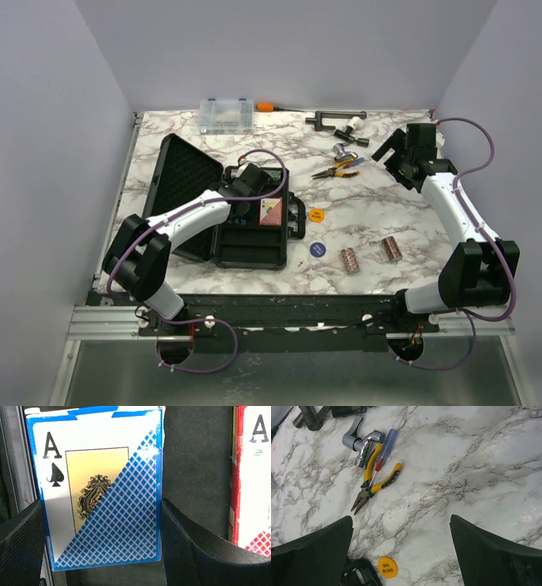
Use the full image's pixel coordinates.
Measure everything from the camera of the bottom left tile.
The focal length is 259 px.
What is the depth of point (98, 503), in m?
0.131
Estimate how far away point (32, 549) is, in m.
0.078
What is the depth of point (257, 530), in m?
0.137
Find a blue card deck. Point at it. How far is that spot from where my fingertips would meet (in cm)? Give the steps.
Where the fingertips would meet: at (104, 504), depth: about 14.9 cm
Blue card deck: at (101, 488), depth: about 12.9 cm
Ahead = object depth - fingertip depth = 12.9 - 14.9 = -2.0 cm
Right of the fingertips: about 0.0 cm
Down from the fingertips: about -1.0 cm
Straight-line distance = sqrt(ahead^2 + right^2 + down^2) = sqrt((-2.0)^2 + 0.0^2 + (-1.0)^2) = 2.2 cm
